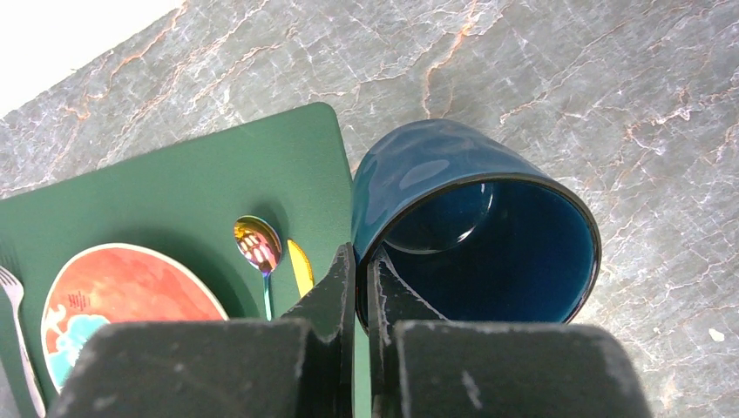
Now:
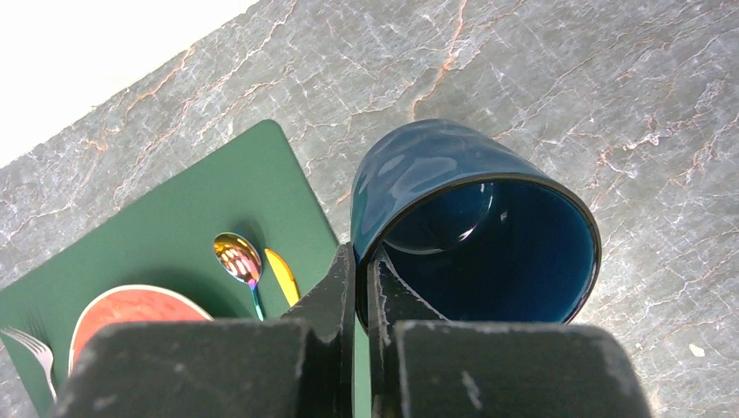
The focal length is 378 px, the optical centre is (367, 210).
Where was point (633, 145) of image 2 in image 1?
[662, 120]
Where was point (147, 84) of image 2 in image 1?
[134, 46]
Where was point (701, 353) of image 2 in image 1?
[720, 338]
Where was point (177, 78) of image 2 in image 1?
[167, 40]
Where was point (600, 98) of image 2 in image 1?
[629, 69]
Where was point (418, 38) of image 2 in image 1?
[435, 0]
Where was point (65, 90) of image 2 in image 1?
[40, 49]
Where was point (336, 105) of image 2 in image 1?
[344, 72]
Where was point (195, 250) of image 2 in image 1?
[187, 228]
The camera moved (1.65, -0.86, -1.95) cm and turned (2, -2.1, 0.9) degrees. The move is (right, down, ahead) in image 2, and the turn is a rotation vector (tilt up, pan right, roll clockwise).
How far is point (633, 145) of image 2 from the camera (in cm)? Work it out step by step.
Same point in image 1: (662, 120)
Lens distortion: small
Corrected for the turn = (662, 120) rotated by (-2, 2.1, -0.9) degrees = (681, 127)
Shift in x = 681 - 633 = 48 px
Pixels from centre = 681 - 367 = 314 px
Depth = (focal length * move right - pixels from centre * move ahead) / shift = (378 * 1.65 - 314 * (-1.95)) / 48 = (623.7 - (-612.3)) / 48 = 1236 / 48 = 25.8 cm
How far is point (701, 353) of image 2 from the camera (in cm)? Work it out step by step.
Same point in image 1: (720, 338)
Lens distortion: small
Corrected for the turn = (720, 338) rotated by (-2, 2.1, -0.9) degrees = (754, 352)
Shift in x = 754 - 701 = 53 px
Pixels from centre = 754 - 367 = 387 px
Depth = (focal length * move right - pixels from centre * move ahead) / shift = (378 * 1.65 - 387 * (-1.95)) / 53 = (623.7 - (-754.65)) / 53 = 1378.35 / 53 = 26.0 cm
